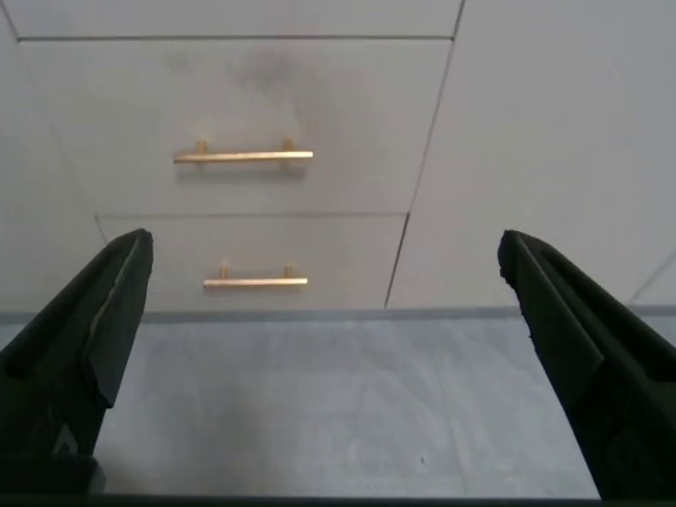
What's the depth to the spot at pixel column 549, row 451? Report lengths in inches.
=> 27.7 in
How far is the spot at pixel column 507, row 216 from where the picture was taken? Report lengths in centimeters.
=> 58.4 cm
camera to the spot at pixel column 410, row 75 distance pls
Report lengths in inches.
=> 16.8 in
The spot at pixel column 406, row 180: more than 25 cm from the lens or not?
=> Yep
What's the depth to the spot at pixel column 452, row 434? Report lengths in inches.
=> 27.7 in
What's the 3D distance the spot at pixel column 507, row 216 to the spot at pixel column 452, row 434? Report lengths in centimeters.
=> 33.9 cm
